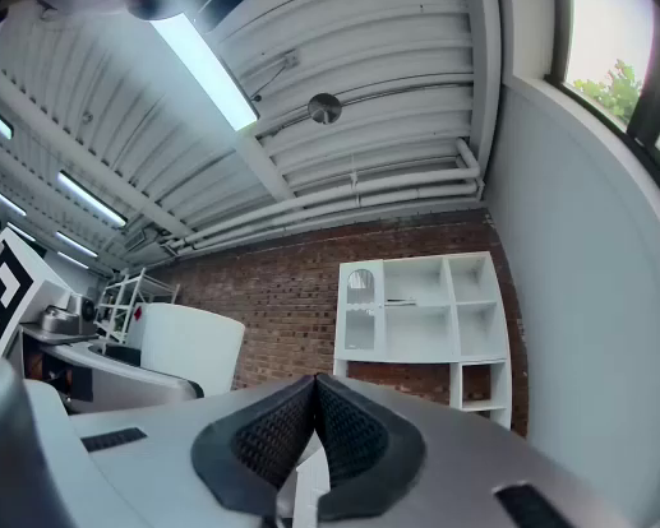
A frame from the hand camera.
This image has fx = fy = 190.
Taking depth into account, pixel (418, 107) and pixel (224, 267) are 266 centimetres apart.
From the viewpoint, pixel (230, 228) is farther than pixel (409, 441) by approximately 211 centimetres.
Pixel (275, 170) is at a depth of 175 centimetres.
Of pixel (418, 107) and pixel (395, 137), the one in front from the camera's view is pixel (418, 107).
